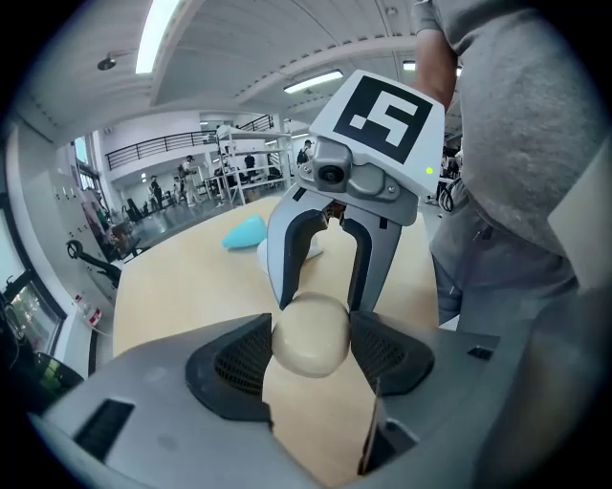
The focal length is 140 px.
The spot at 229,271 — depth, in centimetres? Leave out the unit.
33
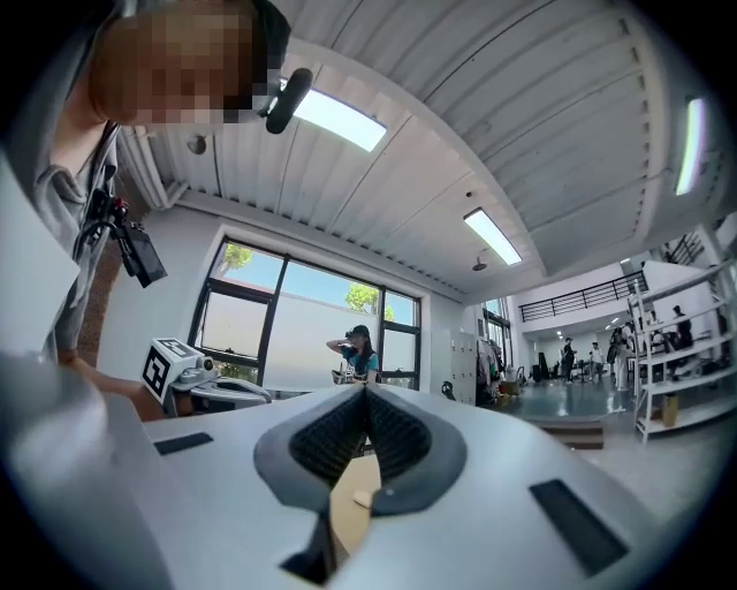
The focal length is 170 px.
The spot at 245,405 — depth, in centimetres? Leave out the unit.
17
